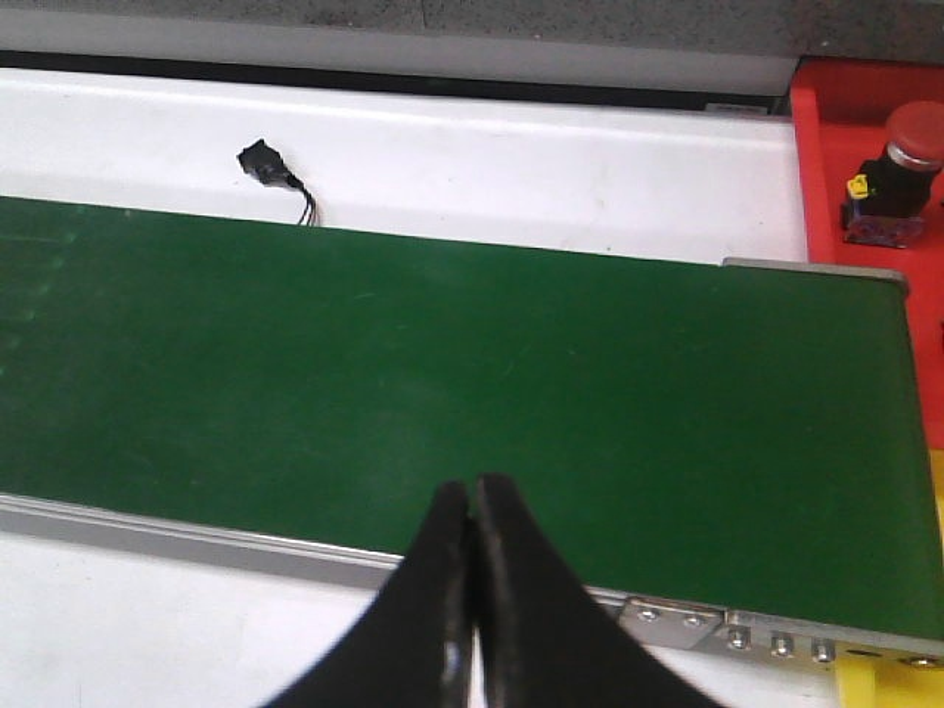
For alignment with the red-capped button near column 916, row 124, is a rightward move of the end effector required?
Yep
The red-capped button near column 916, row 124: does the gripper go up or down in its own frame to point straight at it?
Up
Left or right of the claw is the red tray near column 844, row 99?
Right
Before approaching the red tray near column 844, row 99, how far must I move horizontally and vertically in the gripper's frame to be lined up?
Right by 22.4 cm / up by 5.2 cm
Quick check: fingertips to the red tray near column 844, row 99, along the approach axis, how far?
35.7 cm
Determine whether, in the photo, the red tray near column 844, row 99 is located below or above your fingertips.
Above
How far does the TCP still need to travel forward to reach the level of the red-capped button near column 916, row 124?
26.2 cm
